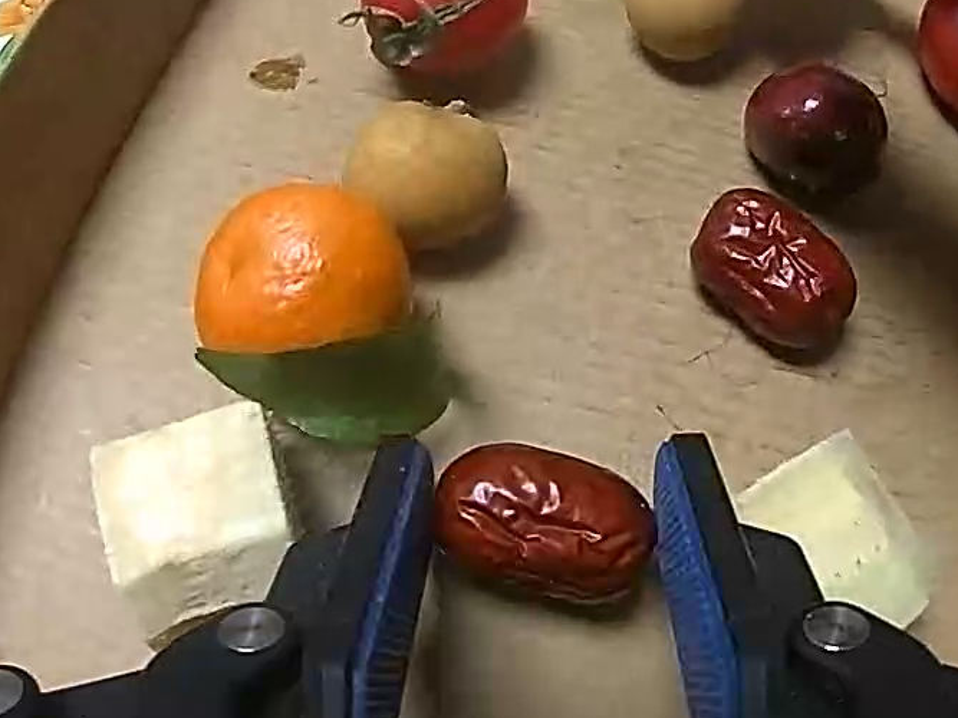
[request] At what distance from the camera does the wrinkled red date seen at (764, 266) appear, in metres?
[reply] 0.15 metres.
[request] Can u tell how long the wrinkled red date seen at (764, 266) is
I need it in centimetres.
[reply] 3 centimetres.
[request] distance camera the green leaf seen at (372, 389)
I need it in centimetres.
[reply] 12 centimetres.
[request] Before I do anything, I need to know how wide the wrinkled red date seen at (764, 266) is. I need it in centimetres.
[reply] 2 centimetres.
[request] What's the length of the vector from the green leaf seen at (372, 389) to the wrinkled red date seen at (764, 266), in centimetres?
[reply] 7 centimetres.
